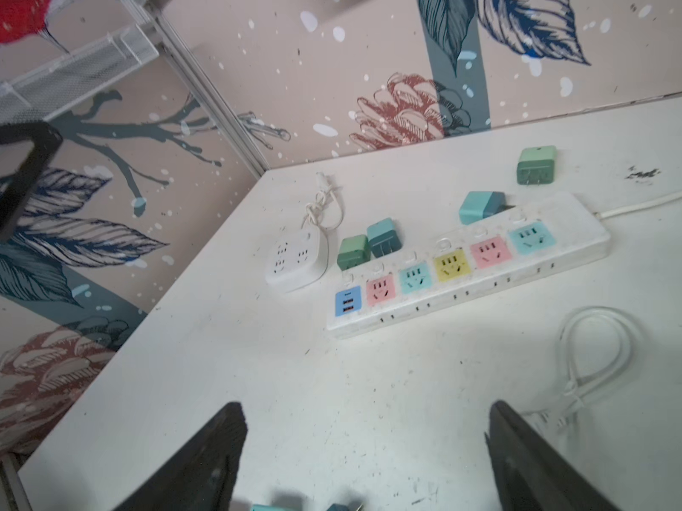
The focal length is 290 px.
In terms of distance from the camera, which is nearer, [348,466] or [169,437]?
[348,466]

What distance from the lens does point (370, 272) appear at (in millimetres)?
357

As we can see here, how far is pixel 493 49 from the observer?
16.90 inches

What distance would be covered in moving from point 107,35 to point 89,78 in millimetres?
102

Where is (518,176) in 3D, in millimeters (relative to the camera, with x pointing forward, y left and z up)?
(359, -236, 97)

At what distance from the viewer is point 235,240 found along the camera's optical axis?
657 mm

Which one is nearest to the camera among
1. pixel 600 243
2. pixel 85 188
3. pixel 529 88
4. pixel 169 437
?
pixel 600 243

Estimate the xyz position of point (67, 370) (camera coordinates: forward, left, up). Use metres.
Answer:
(0.601, 0.517, -0.206)

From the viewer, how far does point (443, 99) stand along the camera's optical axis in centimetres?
51.7

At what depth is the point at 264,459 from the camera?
1.016ft

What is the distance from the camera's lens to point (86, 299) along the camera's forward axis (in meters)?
0.62

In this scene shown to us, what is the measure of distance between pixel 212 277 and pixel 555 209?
578mm

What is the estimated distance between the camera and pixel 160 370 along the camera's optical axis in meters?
0.49

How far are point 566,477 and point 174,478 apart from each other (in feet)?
0.28

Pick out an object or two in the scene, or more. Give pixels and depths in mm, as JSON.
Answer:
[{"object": "power strip", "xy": [581, 259], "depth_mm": 259}]

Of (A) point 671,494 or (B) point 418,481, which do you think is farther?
(B) point 418,481

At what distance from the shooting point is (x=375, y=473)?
0.25m

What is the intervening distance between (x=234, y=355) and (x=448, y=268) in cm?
31.8
